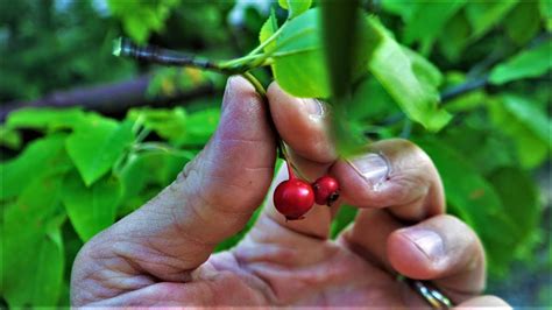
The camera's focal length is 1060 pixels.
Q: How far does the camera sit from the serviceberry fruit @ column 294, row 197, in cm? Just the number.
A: 23.9
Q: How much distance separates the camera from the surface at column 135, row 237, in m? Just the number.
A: 0.263
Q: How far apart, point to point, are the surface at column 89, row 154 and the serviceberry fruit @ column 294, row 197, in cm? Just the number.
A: 10.6
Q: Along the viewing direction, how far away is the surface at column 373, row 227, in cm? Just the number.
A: 33.6
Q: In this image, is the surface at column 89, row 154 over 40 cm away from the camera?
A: no
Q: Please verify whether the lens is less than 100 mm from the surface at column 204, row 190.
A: no
